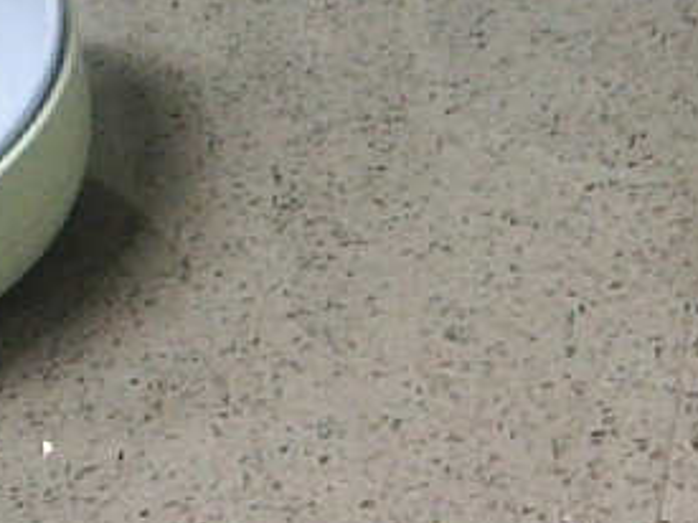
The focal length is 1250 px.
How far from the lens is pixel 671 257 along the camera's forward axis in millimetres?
306

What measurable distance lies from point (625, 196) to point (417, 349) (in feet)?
0.23

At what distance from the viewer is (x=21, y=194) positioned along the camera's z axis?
29.6cm

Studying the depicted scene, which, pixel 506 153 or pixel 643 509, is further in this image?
pixel 506 153

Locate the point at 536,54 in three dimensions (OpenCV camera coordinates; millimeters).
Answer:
(54, -59, 366)

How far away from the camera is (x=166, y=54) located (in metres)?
0.40

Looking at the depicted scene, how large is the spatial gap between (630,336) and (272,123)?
0.13 metres

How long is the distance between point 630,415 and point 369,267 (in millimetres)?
80

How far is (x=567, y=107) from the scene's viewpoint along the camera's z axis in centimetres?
34.9

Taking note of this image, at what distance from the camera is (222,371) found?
1.015 feet

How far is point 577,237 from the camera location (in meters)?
0.32

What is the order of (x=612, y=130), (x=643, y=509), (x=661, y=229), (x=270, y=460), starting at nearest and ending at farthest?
(x=643, y=509)
(x=270, y=460)
(x=661, y=229)
(x=612, y=130)

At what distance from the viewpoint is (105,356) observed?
320 mm

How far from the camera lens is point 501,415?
0.28m

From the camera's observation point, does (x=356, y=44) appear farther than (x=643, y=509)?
Yes

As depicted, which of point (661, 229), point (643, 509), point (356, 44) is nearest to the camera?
point (643, 509)

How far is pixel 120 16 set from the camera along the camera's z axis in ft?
1.36

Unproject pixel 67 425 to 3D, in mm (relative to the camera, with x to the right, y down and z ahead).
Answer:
(-69, 40, 307)

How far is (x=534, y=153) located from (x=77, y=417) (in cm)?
13.8

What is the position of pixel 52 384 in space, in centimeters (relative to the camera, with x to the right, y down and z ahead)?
(-7.5, 3.1, 31.7)

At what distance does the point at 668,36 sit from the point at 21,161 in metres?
0.18

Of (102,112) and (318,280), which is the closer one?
(318,280)

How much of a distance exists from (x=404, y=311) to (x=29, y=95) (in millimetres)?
102
